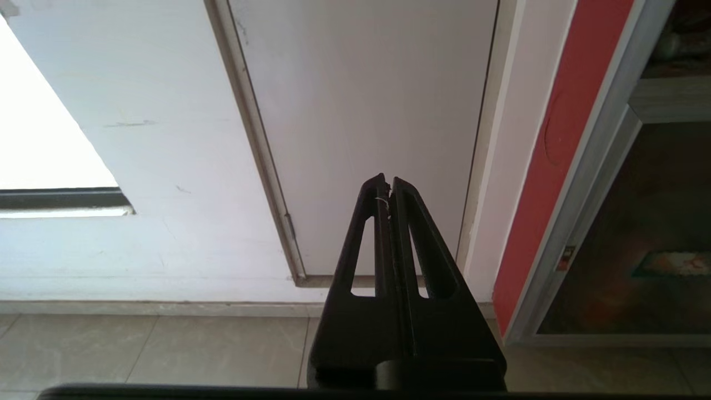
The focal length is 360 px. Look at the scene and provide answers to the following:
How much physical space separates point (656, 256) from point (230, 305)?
1273 mm

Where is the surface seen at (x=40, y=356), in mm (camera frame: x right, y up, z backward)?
(-1159, -567, -1319)

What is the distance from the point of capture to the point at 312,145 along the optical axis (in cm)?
88.6

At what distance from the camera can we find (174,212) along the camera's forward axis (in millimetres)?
1027

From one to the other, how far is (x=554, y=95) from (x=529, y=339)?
682 millimetres

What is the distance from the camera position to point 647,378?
1.072 meters

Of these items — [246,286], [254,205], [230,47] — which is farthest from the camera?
[246,286]

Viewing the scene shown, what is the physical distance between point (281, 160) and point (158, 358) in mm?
909

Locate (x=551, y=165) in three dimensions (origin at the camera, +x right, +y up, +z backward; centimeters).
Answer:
(39.8, 7.7, -72.7)

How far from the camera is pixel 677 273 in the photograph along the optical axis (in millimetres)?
797

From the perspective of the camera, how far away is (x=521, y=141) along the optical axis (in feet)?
2.636

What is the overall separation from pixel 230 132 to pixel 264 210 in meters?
0.250

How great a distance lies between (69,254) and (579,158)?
1485 millimetres

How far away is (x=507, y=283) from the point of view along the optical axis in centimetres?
101.5

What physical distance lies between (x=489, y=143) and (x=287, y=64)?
489 millimetres

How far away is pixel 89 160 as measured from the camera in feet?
3.308

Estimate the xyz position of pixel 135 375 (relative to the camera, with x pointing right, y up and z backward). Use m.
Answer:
(-0.759, -0.596, -1.235)

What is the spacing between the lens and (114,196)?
3.485 feet

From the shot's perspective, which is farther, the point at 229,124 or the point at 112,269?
the point at 112,269

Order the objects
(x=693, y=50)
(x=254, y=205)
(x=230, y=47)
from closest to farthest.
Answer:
(x=693, y=50) → (x=230, y=47) → (x=254, y=205)

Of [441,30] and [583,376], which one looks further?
[583,376]

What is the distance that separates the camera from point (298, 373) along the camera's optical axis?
1193 mm

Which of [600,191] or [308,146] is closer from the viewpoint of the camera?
[600,191]
